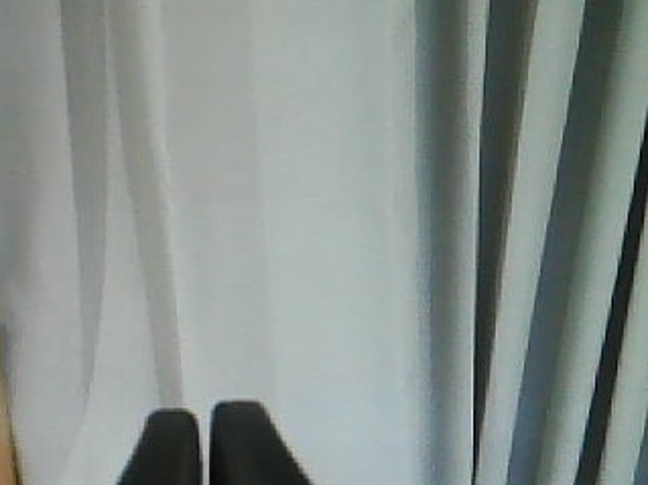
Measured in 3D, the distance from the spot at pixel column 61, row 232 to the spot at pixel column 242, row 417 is 841 millimeters.
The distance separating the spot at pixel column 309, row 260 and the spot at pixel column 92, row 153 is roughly 221 millimeters.
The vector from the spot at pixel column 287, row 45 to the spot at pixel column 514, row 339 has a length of 448 millimeters.
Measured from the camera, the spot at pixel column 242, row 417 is 106 millimeters away.
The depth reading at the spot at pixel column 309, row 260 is 931 millimeters.
